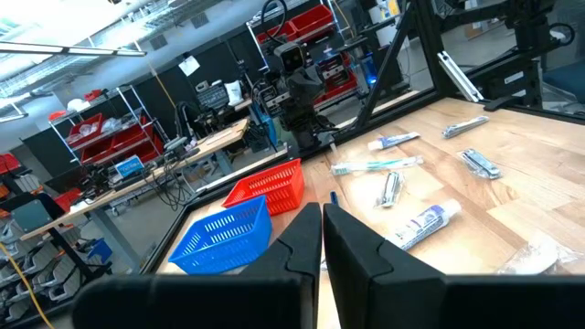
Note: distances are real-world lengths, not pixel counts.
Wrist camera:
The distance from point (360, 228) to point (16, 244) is 318.4 cm.
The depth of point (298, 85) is 56.0 cm.
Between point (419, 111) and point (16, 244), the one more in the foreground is point (419, 111).
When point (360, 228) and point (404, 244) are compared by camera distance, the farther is point (404, 244).
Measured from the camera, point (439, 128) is 58.4 cm away.
